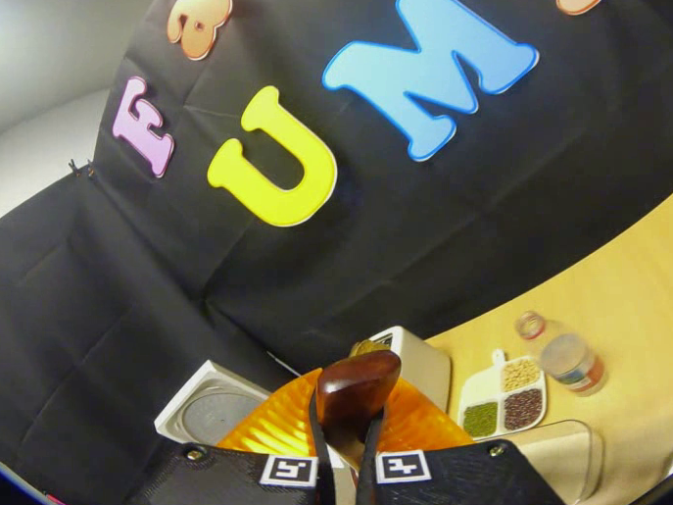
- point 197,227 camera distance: 838 mm
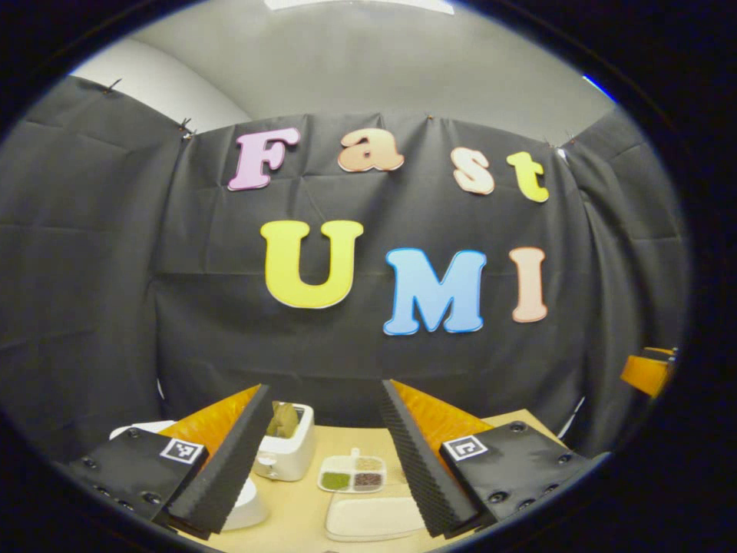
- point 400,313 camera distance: 782 mm
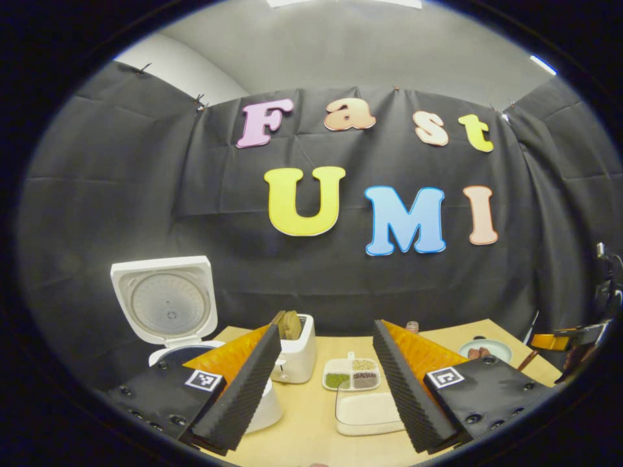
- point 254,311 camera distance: 889 mm
